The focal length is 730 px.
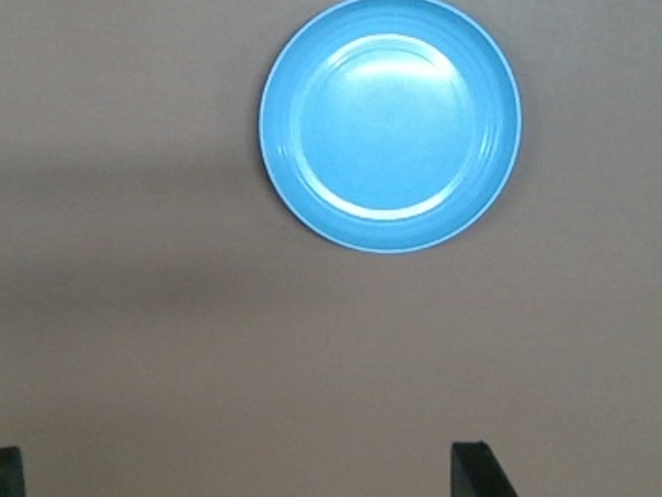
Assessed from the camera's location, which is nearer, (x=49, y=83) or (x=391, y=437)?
(x=49, y=83)

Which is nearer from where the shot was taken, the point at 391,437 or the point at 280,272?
the point at 280,272

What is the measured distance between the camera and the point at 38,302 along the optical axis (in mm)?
597

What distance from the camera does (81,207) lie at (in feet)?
1.898

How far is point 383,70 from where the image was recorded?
1.826ft

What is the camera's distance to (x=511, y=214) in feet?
1.947

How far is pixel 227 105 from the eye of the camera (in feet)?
1.847

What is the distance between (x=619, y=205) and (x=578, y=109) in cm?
8.5

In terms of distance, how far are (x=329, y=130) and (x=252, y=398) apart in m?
0.237

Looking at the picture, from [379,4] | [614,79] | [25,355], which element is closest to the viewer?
[379,4]

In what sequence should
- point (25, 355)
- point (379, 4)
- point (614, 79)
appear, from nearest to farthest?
point (379, 4)
point (614, 79)
point (25, 355)

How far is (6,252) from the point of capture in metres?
0.585

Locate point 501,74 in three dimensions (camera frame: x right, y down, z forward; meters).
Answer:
(0.128, -0.132, 0.546)

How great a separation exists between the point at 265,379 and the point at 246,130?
211mm

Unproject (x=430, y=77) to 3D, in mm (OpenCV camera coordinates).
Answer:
(77, -133, 559)

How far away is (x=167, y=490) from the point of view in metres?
0.645

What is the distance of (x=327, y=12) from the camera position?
20.60 inches

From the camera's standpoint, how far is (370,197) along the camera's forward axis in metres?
0.580

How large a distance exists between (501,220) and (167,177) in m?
0.271

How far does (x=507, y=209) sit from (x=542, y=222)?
0.031m

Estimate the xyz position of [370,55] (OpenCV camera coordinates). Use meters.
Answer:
(0.030, -0.149, 0.553)

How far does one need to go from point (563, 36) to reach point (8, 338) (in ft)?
1.688
